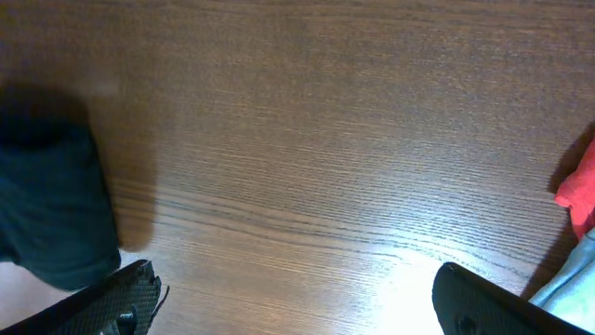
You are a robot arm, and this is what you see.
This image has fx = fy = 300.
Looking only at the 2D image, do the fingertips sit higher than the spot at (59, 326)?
Yes
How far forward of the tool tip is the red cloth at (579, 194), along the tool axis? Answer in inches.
3.8 inches
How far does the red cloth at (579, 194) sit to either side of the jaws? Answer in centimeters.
Right: 18.2 centimeters
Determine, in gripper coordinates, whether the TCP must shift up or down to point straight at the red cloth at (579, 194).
Down
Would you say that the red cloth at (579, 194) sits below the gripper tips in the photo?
No
